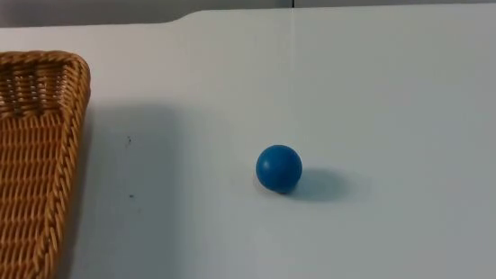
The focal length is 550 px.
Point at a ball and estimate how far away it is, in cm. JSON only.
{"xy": [277, 166], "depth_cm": 46.7}
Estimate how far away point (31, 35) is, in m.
0.641
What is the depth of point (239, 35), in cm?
65.0
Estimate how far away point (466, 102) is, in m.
0.580
